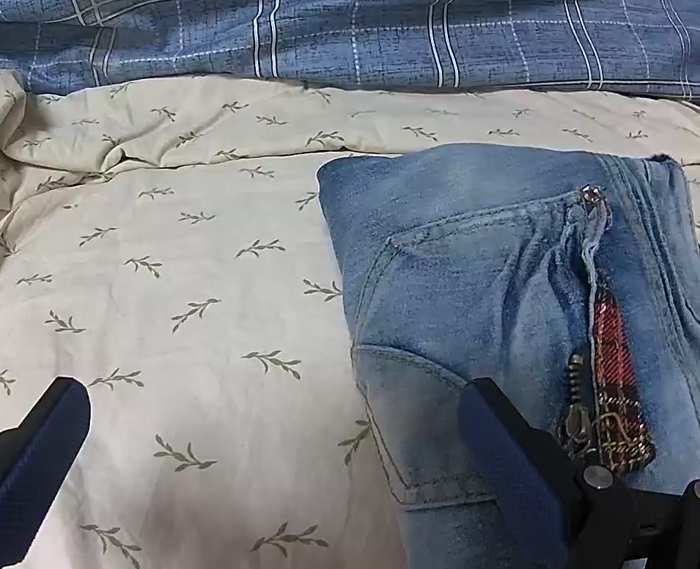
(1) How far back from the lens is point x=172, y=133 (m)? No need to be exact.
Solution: 0.32
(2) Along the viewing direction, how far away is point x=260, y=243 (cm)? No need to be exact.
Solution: 25
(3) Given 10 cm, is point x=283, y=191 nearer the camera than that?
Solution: No.
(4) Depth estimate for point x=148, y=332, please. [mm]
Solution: 203
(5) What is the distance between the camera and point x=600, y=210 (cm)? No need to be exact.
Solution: 16
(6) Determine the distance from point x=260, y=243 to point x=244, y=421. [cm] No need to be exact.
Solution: 11
